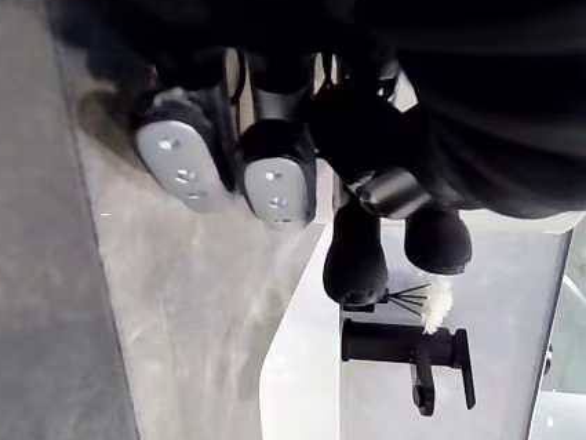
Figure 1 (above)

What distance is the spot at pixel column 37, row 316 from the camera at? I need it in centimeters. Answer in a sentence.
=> The distance from the camera to the spot at pixel column 37, row 316 comes out to 8.1 centimeters.
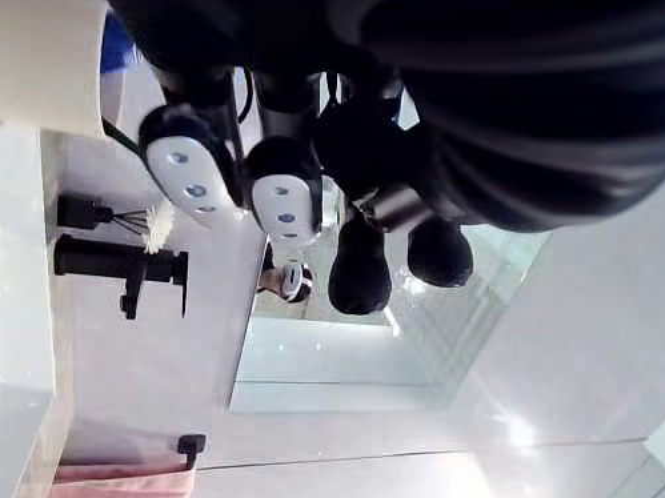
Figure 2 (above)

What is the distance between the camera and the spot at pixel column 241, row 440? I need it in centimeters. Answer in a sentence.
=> The z-distance from the camera to the spot at pixel column 241, row 440 is 96.8 centimeters.
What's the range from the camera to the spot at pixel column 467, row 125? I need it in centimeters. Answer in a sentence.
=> The spot at pixel column 467, row 125 sits 6.2 centimeters from the camera.
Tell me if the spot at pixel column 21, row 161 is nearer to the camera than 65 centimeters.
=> Yes.
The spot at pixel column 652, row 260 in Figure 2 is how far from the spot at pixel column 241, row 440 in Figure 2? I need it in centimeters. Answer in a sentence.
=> Measured in 3D, the distance from the spot at pixel column 241, row 440 in Figure 2 to the spot at pixel column 652, row 260 in Figure 2 is 114.3 centimeters.
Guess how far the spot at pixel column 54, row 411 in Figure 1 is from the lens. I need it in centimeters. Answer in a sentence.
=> The z-distance from the camera to the spot at pixel column 54, row 411 in Figure 1 is 8.7 centimeters.
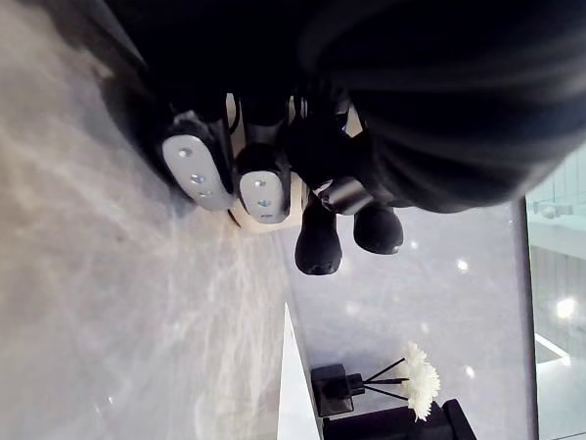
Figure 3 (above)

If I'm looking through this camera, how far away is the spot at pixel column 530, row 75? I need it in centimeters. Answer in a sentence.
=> The camera sees the spot at pixel column 530, row 75 at a depth of 4.3 centimeters.
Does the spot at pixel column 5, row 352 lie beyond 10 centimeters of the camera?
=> No.
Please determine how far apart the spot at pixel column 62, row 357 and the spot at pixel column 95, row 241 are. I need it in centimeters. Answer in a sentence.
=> Going straight from the spot at pixel column 62, row 357 to the spot at pixel column 95, row 241 covers 2.1 centimeters.
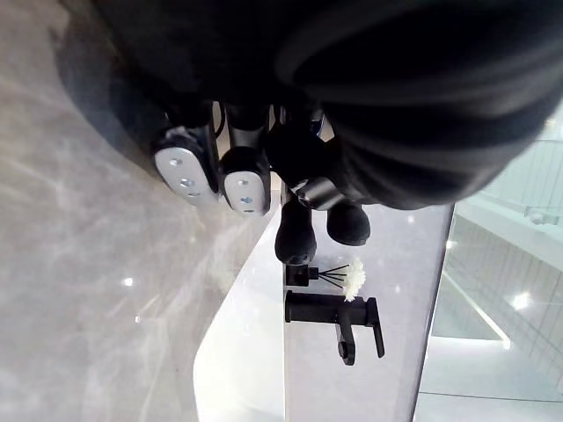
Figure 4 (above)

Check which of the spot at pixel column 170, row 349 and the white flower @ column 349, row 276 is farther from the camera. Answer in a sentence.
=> Between the spot at pixel column 170, row 349 and the white flower @ column 349, row 276, the more distant from the lens is the white flower @ column 349, row 276.
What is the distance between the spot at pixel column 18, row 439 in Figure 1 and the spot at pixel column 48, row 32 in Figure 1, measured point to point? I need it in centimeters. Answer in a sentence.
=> The segment joining the spot at pixel column 18, row 439 in Figure 1 and the spot at pixel column 48, row 32 in Figure 1 has a length of 7.2 centimeters.
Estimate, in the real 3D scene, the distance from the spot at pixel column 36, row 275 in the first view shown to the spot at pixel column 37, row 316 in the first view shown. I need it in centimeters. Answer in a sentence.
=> Measured in 3D, the distance from the spot at pixel column 36, row 275 in the first view shown to the spot at pixel column 37, row 316 in the first view shown is 0.8 centimeters.
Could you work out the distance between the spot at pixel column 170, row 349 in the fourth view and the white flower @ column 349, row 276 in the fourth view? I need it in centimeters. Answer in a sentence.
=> The distance from the spot at pixel column 170, row 349 in the fourth view to the white flower @ column 349, row 276 in the fourth view is 44.9 centimeters.
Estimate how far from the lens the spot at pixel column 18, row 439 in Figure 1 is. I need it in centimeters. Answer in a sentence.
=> The range from the camera to the spot at pixel column 18, row 439 in Figure 1 is 8.1 centimeters.
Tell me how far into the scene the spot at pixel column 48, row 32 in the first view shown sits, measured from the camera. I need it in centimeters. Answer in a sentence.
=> Looking through the camera, the spot at pixel column 48, row 32 in the first view shown is about 7.4 centimeters away.
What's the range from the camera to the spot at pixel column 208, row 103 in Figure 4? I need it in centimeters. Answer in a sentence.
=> Measured from the camera, the spot at pixel column 208, row 103 in Figure 4 is 8.1 centimeters away.
